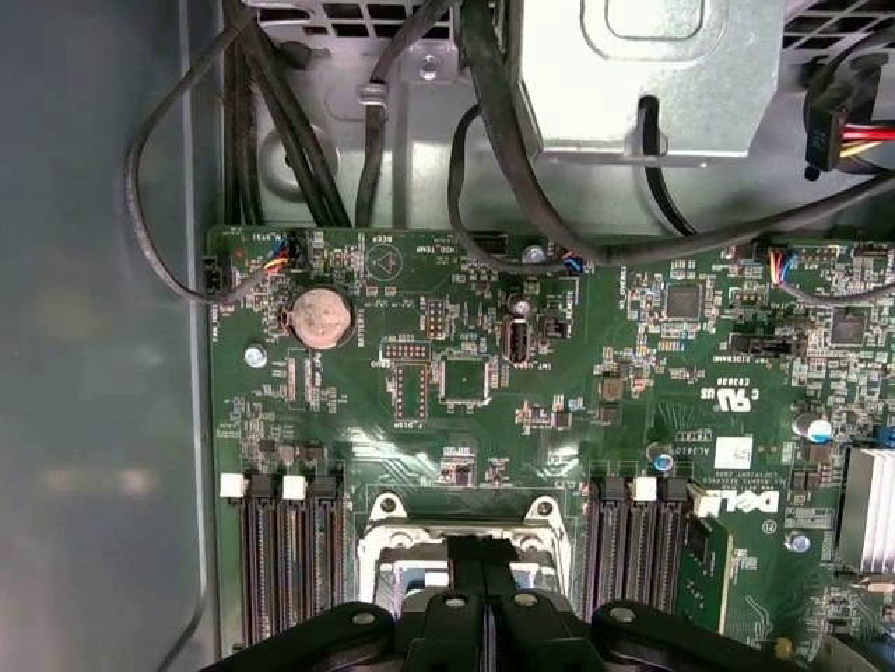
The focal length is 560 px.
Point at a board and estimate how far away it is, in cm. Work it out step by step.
Pixel: (421, 409)
Edge pixels: (212, 434), (847, 453)
Size in pixels = sqrt((847 - 212)^2 + (453 - 434)^2) = 635 px
Actual size ≈ 22.5 cm
Distance from the camera = focal length * actual size / size in pixels = 560 * 22.5 / 635 = 19.8 cm
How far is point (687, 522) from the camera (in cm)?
19.0
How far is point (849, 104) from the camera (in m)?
0.14
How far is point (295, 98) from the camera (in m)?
0.19
